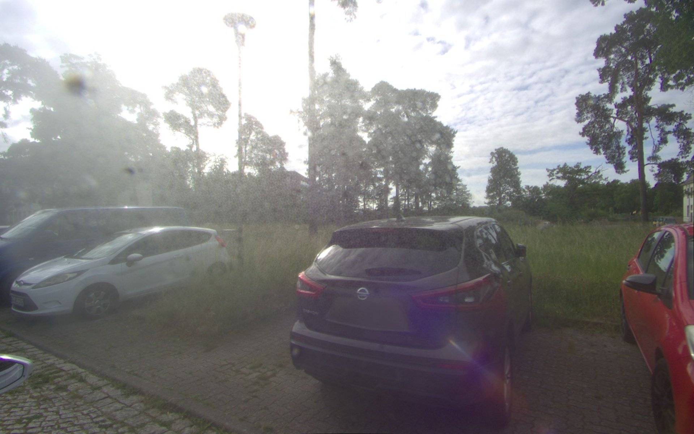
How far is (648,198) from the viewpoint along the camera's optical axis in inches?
1335

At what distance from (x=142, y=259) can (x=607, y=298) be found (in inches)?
315

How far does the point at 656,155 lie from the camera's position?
35.0 m

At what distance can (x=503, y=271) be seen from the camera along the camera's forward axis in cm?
289

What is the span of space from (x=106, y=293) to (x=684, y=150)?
44.6m

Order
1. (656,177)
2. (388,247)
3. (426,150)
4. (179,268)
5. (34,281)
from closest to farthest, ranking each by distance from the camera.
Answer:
(388,247), (34,281), (179,268), (656,177), (426,150)

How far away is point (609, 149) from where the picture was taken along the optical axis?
3801cm

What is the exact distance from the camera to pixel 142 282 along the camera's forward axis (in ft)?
21.9

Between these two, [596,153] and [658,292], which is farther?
[596,153]

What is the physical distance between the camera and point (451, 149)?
154 feet

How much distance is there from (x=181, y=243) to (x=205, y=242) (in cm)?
60

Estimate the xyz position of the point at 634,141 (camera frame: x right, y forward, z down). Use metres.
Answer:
(29.98, 37.06, -8.25)

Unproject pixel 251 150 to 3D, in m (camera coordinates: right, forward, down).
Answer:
(-18.52, 68.37, -13.47)

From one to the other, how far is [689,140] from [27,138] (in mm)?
55627

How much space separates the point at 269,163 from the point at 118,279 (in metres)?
59.3

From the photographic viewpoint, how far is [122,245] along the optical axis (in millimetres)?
6480

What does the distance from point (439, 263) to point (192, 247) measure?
6.47 m

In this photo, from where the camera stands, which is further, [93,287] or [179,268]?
[179,268]

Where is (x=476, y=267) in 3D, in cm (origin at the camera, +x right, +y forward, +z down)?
(92, 253, 30)

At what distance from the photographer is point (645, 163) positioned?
34.3m

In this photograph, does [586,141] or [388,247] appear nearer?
[388,247]

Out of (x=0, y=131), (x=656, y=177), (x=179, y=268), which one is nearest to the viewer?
(x=179, y=268)

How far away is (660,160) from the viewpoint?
1368 inches
